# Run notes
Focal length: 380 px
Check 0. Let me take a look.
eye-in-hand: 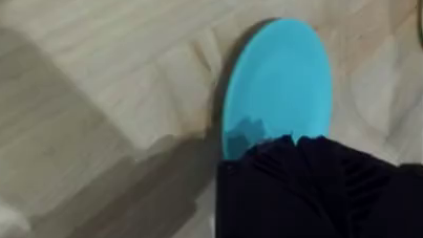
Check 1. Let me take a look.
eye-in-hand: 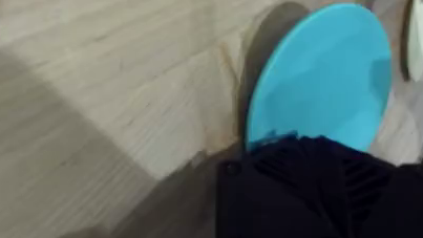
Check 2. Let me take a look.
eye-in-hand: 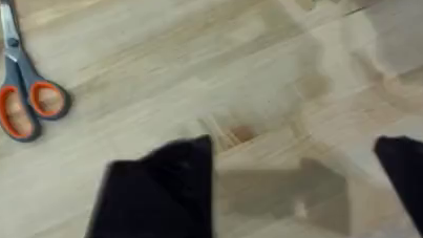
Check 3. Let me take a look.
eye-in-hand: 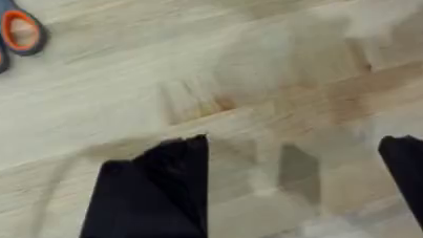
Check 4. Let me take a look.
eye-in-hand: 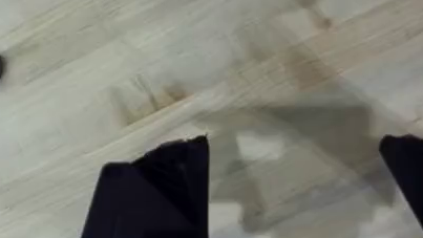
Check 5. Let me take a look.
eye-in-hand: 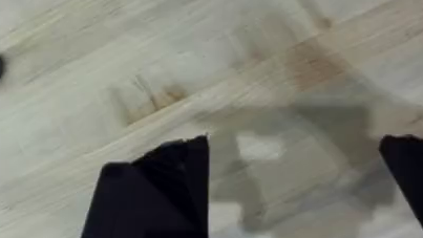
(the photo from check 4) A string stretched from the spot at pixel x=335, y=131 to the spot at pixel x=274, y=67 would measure 4 inches.
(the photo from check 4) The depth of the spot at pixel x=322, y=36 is 15 inches.
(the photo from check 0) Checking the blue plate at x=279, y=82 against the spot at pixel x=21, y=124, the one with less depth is the spot at pixel x=21, y=124.
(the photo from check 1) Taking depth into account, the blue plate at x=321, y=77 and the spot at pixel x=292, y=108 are 1 inch apart.
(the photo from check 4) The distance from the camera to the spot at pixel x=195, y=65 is 16 inches.
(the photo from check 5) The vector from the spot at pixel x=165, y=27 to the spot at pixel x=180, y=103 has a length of 3 inches.
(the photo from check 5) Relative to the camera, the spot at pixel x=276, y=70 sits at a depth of 16 inches.
